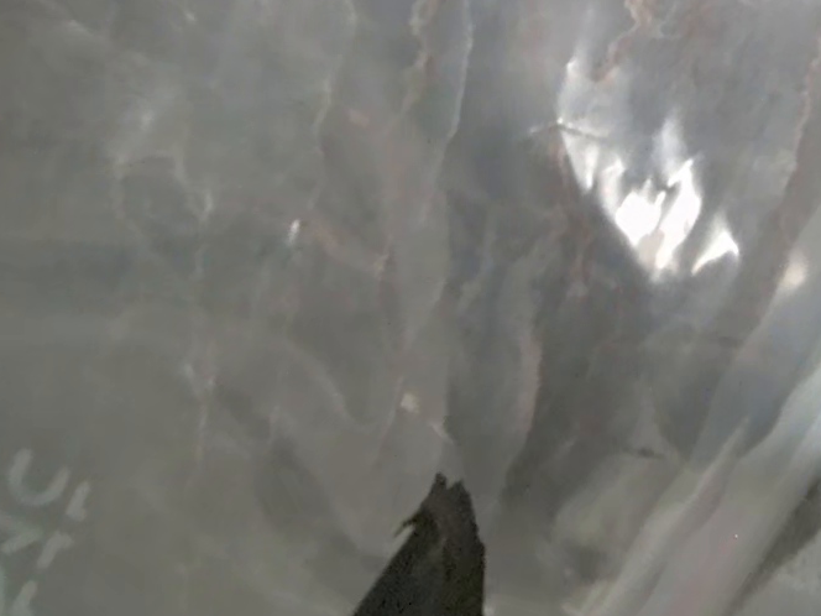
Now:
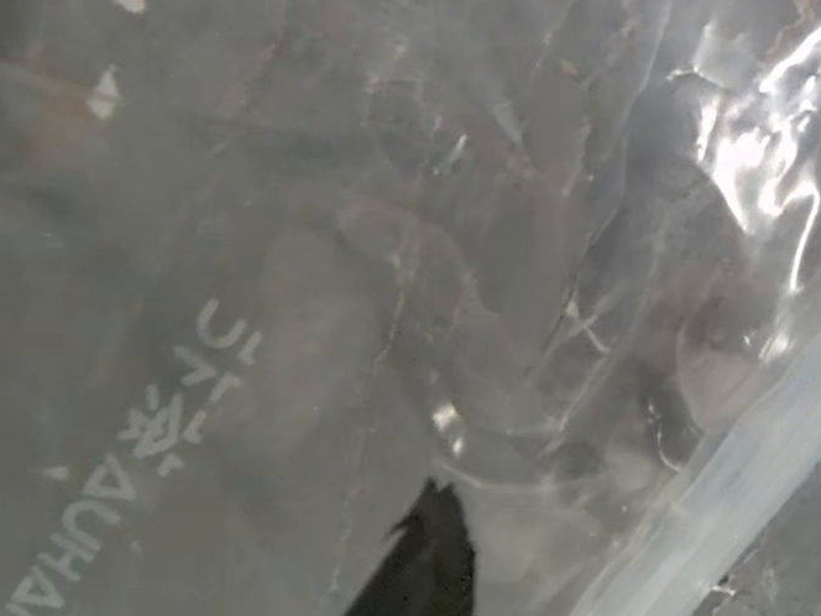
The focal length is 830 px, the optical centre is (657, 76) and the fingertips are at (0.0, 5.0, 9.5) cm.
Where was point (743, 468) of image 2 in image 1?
[668, 564]
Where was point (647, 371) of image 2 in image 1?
[547, 472]
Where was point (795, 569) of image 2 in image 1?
out of view
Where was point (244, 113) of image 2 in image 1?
out of view
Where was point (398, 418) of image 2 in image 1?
[269, 562]
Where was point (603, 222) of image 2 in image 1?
[431, 298]
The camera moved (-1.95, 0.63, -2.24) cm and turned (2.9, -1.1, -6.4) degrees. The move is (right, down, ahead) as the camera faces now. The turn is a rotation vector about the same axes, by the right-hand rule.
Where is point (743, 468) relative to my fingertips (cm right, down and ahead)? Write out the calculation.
Match in image 1: (668, 564)
Lens distortion: small
Corrected for the turn = (668, 564) rotated by (-2.9, 1.1, 6.4) degrees = (626, 621)
Shift in y = 621 − 468 = 153 px
Pixels from centre = 621 − 76 = 545 px
Depth = (focal length × move down − pixels from centre × move ahead) / shift = (830 × 0.63 − 545 × (-2.24)) / 153 = (522.9 − (-1220.8)) / 153 = 1743.7 / 153 = 11.4 cm
Right of the camera ≈ 1.2 cm
Down from the camera ≈ 5.0 cm
Offset = (right, down, depth) − fingertips = (1.2, 5.0, 11.4) − (0.0, 5.0, 9.5) = (1.2, 0.0, 1.9) cm
Between the fingers? no
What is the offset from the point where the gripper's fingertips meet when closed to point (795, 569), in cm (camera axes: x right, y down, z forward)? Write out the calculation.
Match in image 1: out of view, so can't triangulate
Depth by eye ≈ 12.5 cm
Right of the camera ≈ 2.1 cm
Down from the camera ≈ 7.0 cm
Offset = (right, down, depth) − fingertips = (2.1, 7.0, 12.5) − (0.0, 5.0, 9.5) = (2.1, 2.0, 3.0) cm
Between the fingers? no
